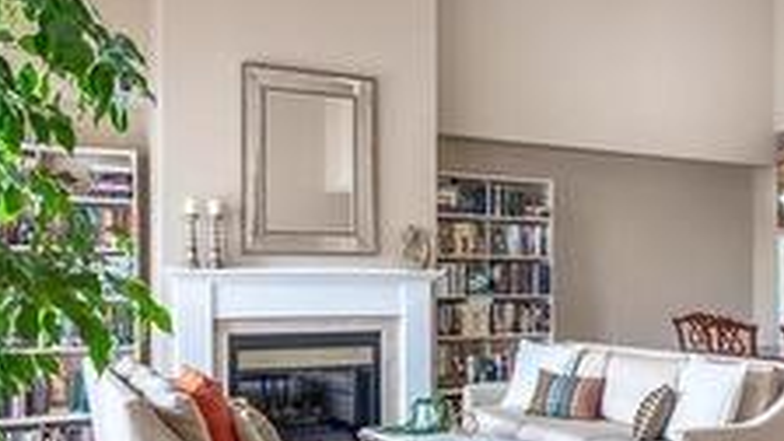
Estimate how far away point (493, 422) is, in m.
4.787
